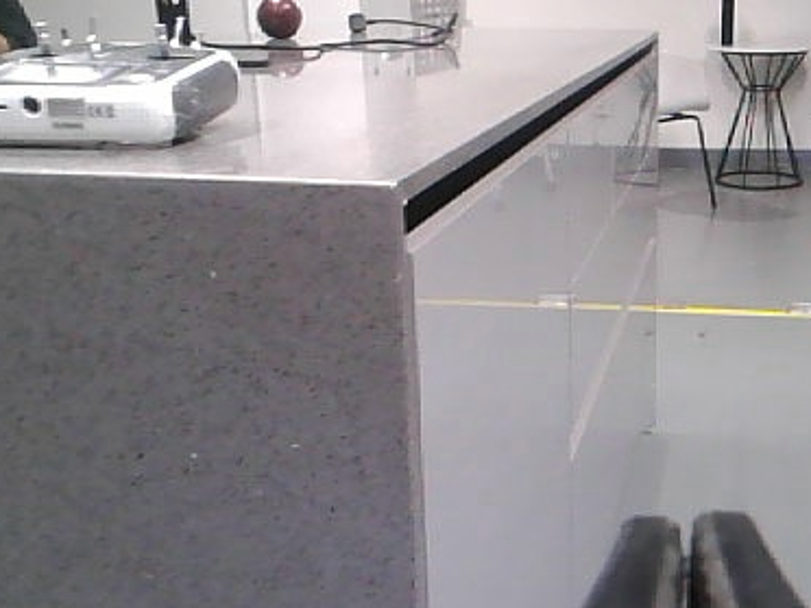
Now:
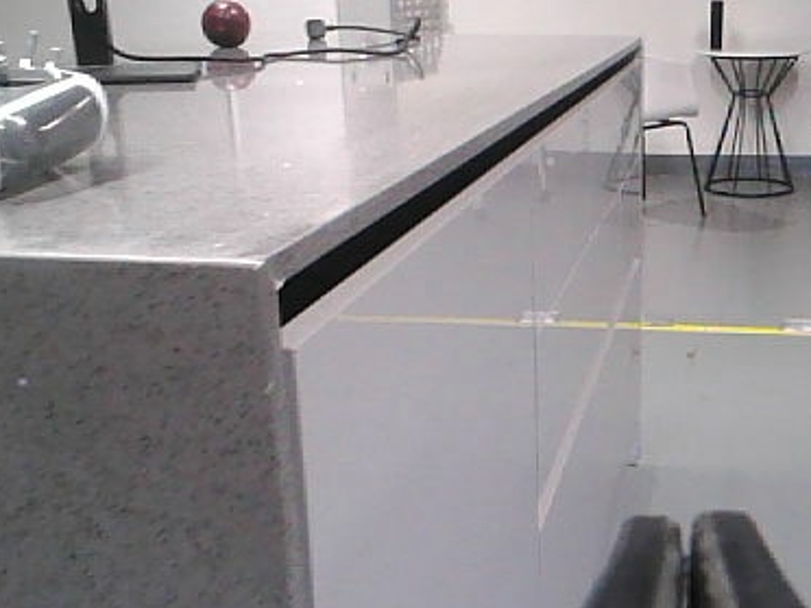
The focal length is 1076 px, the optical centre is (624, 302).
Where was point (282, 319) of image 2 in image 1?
[405, 229]
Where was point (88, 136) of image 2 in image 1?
[230, 99]
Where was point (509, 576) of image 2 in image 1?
[549, 487]
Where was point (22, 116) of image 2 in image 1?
[189, 82]
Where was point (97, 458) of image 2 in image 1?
[265, 333]
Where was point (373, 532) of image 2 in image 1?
[458, 411]
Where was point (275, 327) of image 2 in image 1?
[402, 234]
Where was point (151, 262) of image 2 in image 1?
[314, 183]
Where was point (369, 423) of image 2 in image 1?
[457, 323]
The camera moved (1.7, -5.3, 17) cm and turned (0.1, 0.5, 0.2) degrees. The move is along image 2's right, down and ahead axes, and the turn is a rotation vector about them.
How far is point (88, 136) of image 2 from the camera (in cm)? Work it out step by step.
Same point in image 1: (230, 99)
Lens distortion: small
Without the rotation = (230, 99) rotated by (-0.1, -0.5, -0.2) degrees = (219, 102)
Disparity in x = 219 - 88 = 131 px
Pixels from centre = 219 - 624 = -405 px
Depth = (focal length * move right - pixels from centre * move ahead) / disparity = (1076 * 1.7 - (-405) * 17) / 131 = (1829.2 - (-6885)) / 131 = 8714.2 / 131 = 66.5 cm
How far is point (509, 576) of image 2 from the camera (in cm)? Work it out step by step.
Same point in image 1: (549, 487)
Lens distortion: small
Without the rotation = (549, 487) rotated by (-0.1, -0.5, -0.2) degrees = (540, 489)
Disparity in y = 489 - 576 = -87 px
Pixels from centre = 489 - 302 = 187 px
Depth = (focal length * move down - pixels from centre * move ahead) / disparity = (1076 * (-5.3) - 187 * 17) / (-87) = (-5702.8 - 3179) / (-87) = -8881.8 / (-87) = 102.1 cm
